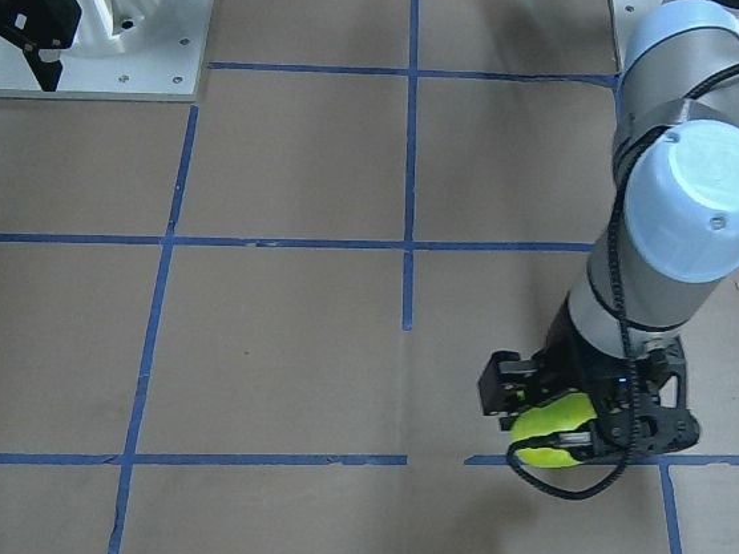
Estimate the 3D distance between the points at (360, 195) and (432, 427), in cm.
27.9
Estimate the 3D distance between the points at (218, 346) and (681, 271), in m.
0.545
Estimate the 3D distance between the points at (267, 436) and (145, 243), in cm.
25.6
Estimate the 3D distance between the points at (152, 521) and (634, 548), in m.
0.427
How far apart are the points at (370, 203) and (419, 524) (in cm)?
35.6
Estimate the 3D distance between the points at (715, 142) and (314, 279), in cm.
54.2
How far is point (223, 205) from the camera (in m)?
0.987
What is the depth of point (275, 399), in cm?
87.6
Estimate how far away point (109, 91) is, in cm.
104.5
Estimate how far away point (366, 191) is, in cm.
100.0
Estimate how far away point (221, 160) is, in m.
1.017
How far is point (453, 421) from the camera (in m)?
0.872
